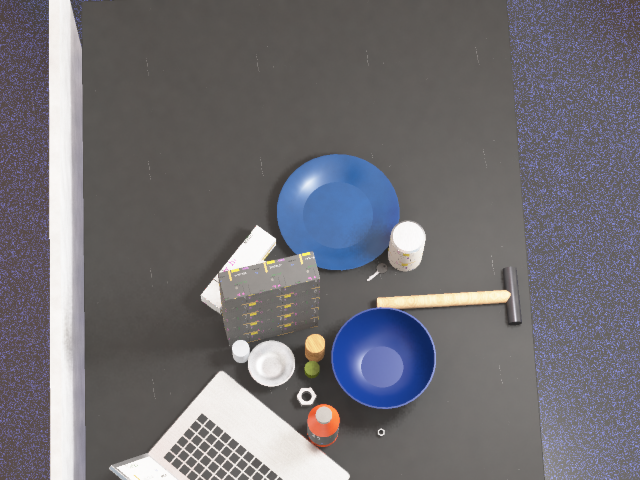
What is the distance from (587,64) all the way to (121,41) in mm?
1314

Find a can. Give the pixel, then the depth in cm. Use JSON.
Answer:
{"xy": [406, 245], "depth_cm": 383.3}

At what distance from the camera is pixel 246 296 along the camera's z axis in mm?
3604

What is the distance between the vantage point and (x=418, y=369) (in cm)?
386.3

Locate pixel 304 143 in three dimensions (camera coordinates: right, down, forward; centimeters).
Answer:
(-3.1, -19.1, 402.4)

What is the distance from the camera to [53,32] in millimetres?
3889

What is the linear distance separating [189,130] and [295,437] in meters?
0.656

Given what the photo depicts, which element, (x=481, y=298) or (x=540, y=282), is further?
(x=540, y=282)

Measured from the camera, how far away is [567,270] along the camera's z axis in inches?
186.16

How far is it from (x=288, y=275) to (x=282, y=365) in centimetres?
32.0

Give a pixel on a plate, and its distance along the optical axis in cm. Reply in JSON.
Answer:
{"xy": [338, 211], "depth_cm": 397.7}

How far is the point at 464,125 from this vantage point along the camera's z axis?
4.041 m

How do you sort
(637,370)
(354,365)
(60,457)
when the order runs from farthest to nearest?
(637,370), (354,365), (60,457)

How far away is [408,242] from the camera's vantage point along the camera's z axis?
3.835 meters

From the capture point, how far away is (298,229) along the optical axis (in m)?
3.959

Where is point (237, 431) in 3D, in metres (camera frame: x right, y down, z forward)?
(-0.155, 0.360, 3.830)

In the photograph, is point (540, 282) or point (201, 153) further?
point (540, 282)

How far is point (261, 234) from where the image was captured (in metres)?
3.922

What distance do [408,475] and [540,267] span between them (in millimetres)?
1044
